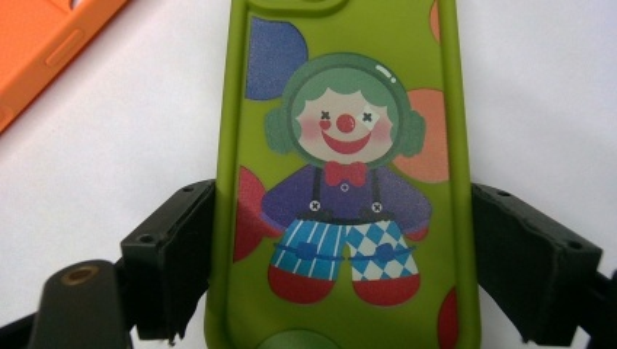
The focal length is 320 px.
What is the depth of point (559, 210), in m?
0.102
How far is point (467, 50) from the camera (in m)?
0.116
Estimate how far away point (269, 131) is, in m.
0.077
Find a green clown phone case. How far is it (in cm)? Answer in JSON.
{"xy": [342, 167], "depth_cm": 7.5}
